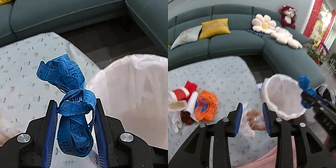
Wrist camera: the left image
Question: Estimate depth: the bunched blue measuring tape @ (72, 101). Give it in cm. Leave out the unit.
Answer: 11.6

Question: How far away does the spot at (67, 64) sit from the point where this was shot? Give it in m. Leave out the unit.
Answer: 0.123

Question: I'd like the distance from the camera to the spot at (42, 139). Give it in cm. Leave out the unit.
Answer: 8.3

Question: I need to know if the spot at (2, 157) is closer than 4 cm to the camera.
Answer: No.

